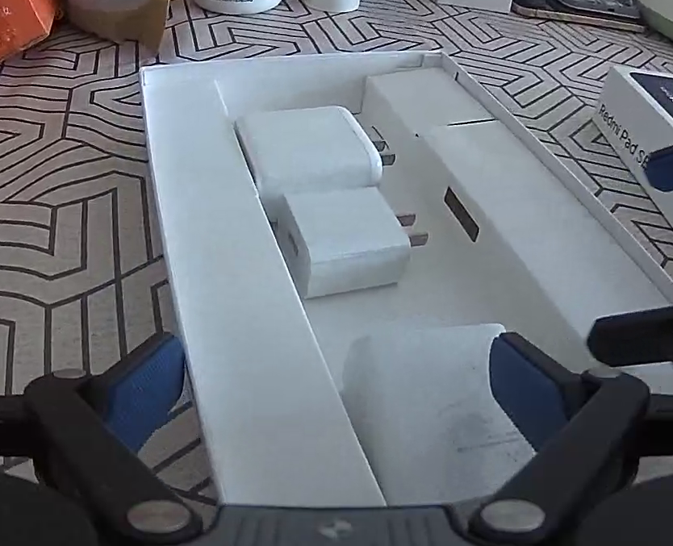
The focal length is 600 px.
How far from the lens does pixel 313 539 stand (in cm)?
5.9

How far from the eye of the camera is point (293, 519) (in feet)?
0.20

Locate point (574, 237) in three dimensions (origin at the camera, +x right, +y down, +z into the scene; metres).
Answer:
(0.093, -0.012, 0.223)

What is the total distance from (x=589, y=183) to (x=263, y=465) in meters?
0.26

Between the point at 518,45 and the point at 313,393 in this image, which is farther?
the point at 518,45

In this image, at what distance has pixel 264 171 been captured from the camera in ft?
0.78

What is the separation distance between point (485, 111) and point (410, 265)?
0.10m

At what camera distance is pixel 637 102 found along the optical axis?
0.32 m

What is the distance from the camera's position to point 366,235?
0.23 m

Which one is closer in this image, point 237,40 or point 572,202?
point 572,202

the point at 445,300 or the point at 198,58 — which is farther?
the point at 198,58

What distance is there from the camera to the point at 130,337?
20.7cm

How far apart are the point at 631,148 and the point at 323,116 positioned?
19.3 cm

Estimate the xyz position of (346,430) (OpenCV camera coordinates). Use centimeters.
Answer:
(0.2, 3.7, 14.0)

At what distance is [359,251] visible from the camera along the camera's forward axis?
0.723ft

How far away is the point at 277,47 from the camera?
40.1 cm

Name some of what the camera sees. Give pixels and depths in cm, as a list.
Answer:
- white tray (197, 218): 20.4 cm

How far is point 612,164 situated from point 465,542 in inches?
12.89
